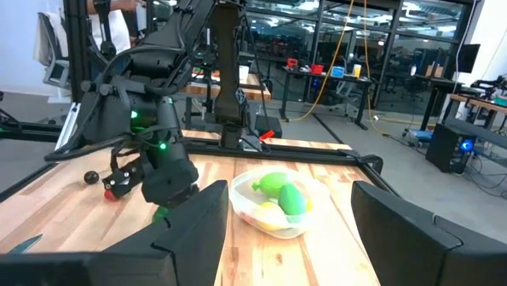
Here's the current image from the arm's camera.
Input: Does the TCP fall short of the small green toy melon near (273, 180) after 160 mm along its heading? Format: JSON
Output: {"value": true}
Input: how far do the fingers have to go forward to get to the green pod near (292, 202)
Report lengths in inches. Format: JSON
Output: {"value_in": 12.1}
